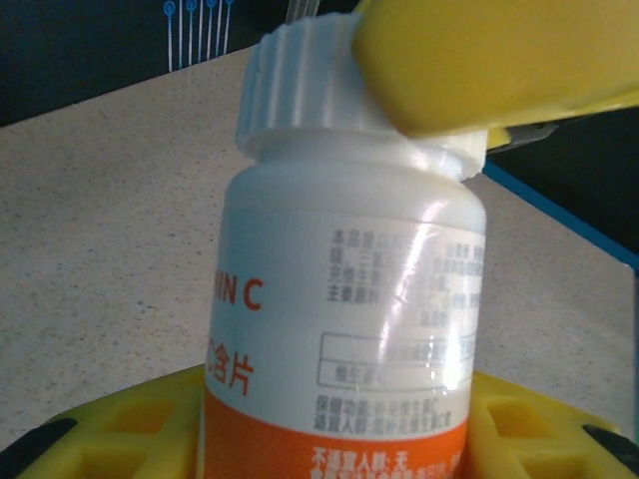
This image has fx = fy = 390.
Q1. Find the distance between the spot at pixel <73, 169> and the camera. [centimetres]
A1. about 39.5 cm

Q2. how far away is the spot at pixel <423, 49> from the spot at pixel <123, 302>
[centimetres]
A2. about 33.9 cm

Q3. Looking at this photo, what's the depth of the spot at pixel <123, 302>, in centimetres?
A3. about 32.4 cm

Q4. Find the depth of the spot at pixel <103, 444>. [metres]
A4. about 0.058 m

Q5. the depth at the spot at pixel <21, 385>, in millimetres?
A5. about 267 mm

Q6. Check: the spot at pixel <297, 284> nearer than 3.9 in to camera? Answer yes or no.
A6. yes

